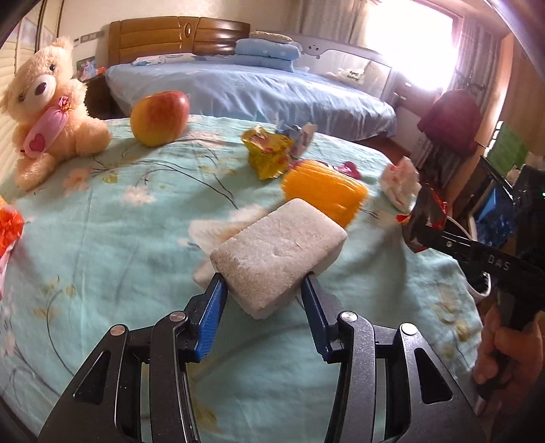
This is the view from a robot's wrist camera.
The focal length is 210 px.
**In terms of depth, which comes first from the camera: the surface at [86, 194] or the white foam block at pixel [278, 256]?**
white foam block at pixel [278, 256]

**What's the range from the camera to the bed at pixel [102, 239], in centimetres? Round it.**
15

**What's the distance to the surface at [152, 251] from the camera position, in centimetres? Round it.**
15

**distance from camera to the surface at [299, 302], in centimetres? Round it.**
14

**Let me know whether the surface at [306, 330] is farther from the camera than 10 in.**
no

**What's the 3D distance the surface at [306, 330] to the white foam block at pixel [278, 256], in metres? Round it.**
0.06

